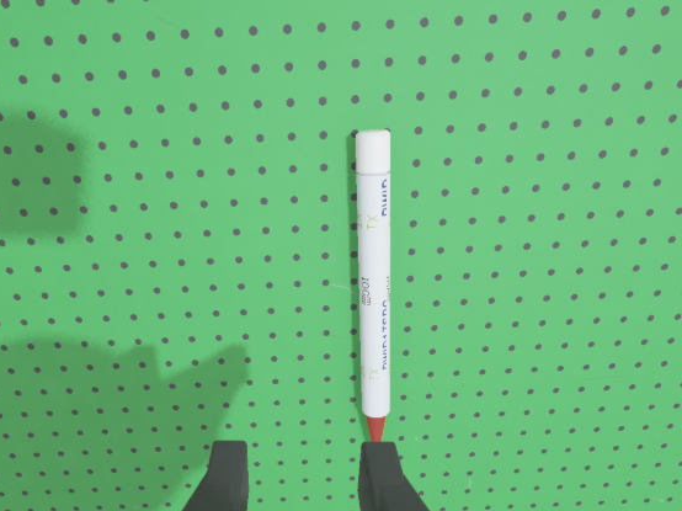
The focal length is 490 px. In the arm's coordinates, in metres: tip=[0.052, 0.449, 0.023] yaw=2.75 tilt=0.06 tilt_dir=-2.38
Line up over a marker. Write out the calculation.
Marker: at (374, 273)
Going straight down, the gripper lands at: (293, 306)
Gap right in the image ~ 0.030 m
Gap up in the image ~ 0.018 m
Image right, in the arm's axes = (cos(yaw), sin(yaw)) = (cos(2.75), sin(2.75)) = (-0.924, 0.382)
Image up, in the arm's axes = (-sin(yaw), cos(yaw)) = (-0.382, -0.924)
Move = gap right * image right + gap up * image up = 0.030 * (-0.924, 0.382) + 0.018 * (-0.382, -0.924) = (-0.035, -0.005) m
Goal = tip + move = (0.052, 0.449) + (-0.035, -0.005) = (0.017, 0.444) m
Length of the move = sqrt((-0.035)**2 + (-0.005)**2) = 0.035 m
Already lined up (within 0.02 m)? 0.035 >= 0.02, so no
